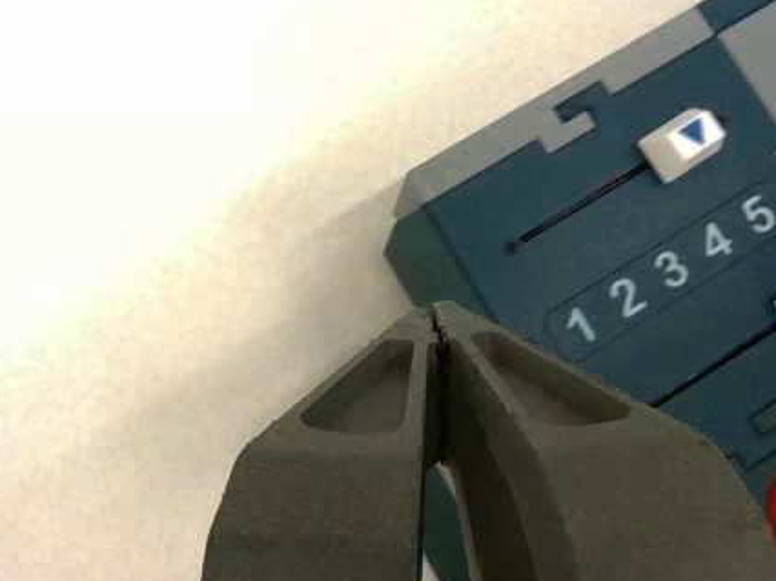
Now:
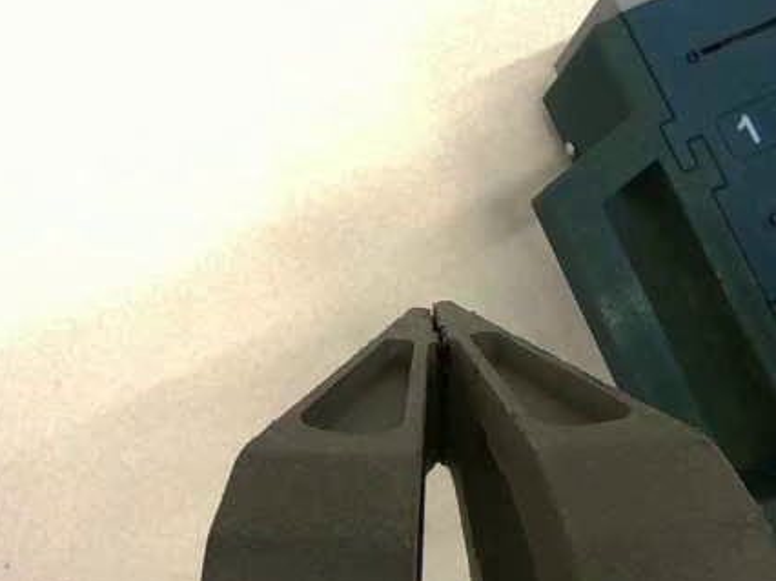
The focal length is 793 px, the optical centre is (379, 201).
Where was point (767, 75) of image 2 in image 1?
[597, 258]
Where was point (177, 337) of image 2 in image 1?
[8, 570]
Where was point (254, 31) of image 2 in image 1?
[61, 207]
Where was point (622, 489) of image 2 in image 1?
on the gripper
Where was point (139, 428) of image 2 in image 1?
out of view
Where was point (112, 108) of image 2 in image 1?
out of view
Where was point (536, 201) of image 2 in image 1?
hidden
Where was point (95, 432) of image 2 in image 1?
out of view
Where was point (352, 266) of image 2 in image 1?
[196, 463]
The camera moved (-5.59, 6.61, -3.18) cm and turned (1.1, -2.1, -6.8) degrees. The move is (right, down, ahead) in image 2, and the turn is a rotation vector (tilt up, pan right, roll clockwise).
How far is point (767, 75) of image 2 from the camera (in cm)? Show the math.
Same point in image 1: (597, 258)
Lens distortion: small
With the camera's turn undone = (597, 258) rotated by (-1.1, 2.1, 6.8) degrees = (620, 301)
Disparity in y = 301 − 75 = 226 px
Pixels from centre = 301 − 201 = 100 px
Depth = (focal length × move down − pixels from centre × move ahead) / disparity = (793 × 6.61 − 100 × (-3.18)) / 226 = (5241.73 − (-318)) / 226 = 5559.73 / 226 = 24.6 cm
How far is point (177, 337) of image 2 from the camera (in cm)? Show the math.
Same point in image 1: (8, 570)
Lens distortion: small
With the camera's turn undone = (8, 570) rotated by (-1.1, 2.1, 6.8) degrees = (-1, 537)
Disparity in y = 537 − 337 = 200 px
Pixels from centre = 537 − 201 = 336 px
Depth = (focal length × move down − pixels from centre × move ahead) / disparity = (793 × 6.61 − 336 × (-3.18)) / 200 = (5241.73 − (-1068.48)) / 200 = 6310.21 / 200 = 31.6 cm
